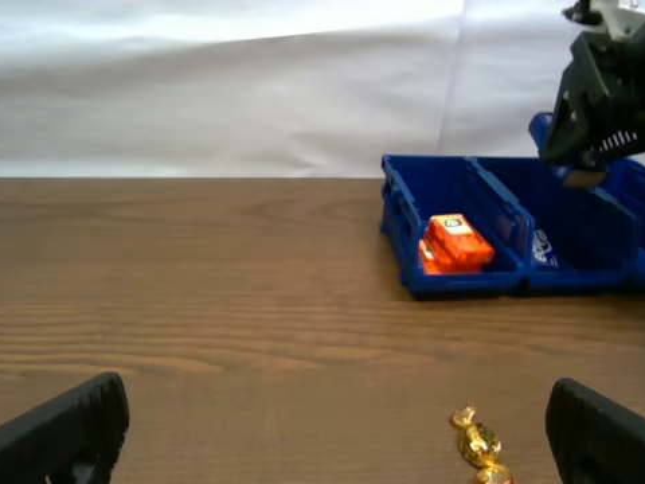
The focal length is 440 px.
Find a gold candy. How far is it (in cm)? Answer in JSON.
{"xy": [479, 444], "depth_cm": 26.1}
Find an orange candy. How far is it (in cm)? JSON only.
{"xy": [454, 253], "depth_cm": 38.8}
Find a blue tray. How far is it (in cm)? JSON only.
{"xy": [622, 226], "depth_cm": 38.2}
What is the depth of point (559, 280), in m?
0.384
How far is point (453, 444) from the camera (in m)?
0.272
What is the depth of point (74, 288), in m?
0.388
